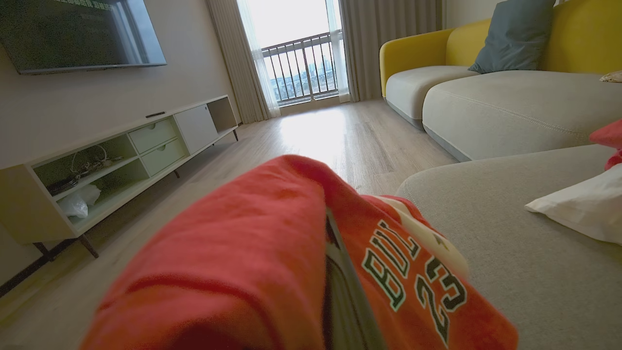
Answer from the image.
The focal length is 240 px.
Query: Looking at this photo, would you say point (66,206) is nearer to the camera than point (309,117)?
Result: Yes.
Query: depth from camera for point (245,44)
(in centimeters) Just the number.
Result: 322
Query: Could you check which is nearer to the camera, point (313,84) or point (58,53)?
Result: point (58,53)
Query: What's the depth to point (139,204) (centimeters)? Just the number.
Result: 161
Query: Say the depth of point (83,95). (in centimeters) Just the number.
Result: 144
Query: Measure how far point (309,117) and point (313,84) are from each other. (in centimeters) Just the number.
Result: 86
